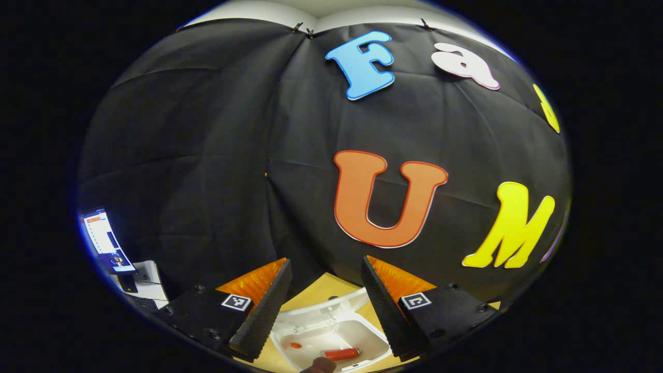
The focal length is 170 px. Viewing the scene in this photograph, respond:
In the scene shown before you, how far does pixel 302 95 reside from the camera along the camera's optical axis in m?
0.49

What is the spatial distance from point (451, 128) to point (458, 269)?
43.1 centimetres

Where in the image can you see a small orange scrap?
(295,345)

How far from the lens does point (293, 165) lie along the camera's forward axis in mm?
539

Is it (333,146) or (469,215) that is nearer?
(469,215)

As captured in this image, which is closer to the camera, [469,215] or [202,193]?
[469,215]

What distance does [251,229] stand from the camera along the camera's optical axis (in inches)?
23.68

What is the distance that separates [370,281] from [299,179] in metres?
0.46

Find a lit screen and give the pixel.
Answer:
(105,240)

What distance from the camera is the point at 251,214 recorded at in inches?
23.41

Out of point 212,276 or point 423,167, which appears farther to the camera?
point 212,276

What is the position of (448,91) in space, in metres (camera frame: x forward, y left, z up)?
(0.268, -0.309, 0.296)

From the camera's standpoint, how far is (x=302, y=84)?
0.48 metres

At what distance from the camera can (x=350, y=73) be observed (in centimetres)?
38.5

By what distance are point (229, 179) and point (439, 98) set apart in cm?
71.4

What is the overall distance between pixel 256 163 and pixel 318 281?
62.0cm

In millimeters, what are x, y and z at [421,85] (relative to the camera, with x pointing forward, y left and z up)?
(303, -244, 319)

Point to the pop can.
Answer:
[342, 354]

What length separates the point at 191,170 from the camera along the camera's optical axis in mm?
416

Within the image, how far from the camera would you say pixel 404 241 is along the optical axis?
392mm

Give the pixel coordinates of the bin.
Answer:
[373, 334]
